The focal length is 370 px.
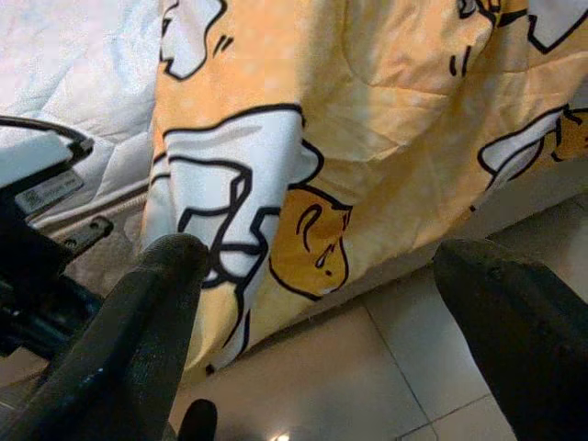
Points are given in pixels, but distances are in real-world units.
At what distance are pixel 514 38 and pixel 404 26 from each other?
5.38 inches

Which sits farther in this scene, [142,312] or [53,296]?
[53,296]

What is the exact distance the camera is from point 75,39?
41.7 cm

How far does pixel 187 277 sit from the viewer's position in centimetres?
8.7

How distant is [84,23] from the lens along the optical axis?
1.429ft

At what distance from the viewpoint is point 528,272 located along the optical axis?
0.073 m

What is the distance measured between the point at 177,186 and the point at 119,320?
0.542 ft

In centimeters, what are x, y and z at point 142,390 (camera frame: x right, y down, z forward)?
(-2.6, 2.9, 6.2)

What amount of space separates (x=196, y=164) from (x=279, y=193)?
5.7cm

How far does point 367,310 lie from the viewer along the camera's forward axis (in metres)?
0.783

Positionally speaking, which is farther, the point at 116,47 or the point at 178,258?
the point at 116,47

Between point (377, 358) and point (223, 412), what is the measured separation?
0.318m

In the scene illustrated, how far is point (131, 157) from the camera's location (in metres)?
0.362

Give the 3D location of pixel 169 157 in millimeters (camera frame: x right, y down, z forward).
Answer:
(-78, -38, 233)

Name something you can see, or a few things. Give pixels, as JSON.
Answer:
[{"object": "hanging blanket", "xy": [303, 165]}]

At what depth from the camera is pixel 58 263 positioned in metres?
0.172

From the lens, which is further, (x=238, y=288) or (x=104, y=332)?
(x=238, y=288)

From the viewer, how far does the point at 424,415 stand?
26.16 inches
